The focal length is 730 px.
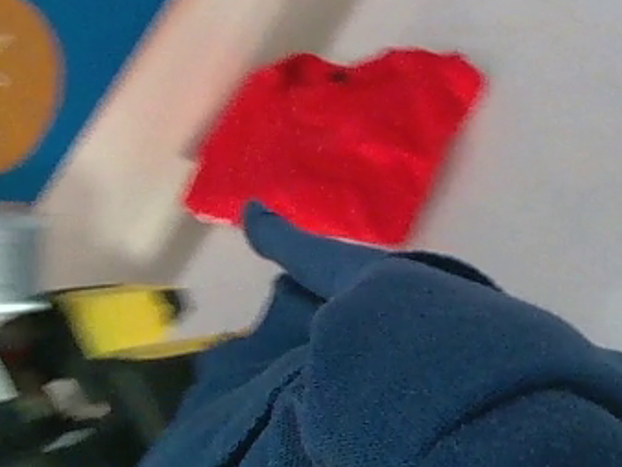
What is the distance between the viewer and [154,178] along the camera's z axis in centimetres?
73.6

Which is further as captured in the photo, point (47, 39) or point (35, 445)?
point (47, 39)

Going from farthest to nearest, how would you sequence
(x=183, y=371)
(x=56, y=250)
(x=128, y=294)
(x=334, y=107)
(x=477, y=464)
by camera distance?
(x=56, y=250), (x=334, y=107), (x=128, y=294), (x=183, y=371), (x=477, y=464)

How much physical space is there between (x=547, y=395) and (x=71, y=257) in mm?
689

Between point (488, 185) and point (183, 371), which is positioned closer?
point (183, 371)

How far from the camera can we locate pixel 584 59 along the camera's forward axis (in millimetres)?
512

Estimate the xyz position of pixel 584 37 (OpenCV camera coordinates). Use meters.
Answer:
(0.204, -0.146, 0.521)

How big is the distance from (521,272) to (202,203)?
0.327 meters

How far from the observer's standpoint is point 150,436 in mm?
285

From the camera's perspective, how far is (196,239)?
744 millimetres

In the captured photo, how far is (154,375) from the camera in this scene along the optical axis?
0.928 feet

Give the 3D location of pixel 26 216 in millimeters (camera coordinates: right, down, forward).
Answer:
(-112, -6, 305)

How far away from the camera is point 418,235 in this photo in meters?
0.546

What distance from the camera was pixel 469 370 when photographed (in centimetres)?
7.6

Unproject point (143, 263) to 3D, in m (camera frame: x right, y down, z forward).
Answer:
(-0.167, 0.030, 0.762)

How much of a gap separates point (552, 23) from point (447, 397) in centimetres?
53.6

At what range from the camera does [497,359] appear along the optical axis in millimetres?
76

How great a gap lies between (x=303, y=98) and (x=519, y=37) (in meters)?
0.198

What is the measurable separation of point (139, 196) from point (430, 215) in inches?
12.49

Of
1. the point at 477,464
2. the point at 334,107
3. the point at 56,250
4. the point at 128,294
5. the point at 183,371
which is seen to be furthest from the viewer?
the point at 56,250

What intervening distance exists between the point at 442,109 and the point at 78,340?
313mm

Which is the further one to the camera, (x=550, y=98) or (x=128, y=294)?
(x=550, y=98)

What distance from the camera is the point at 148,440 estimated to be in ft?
0.936
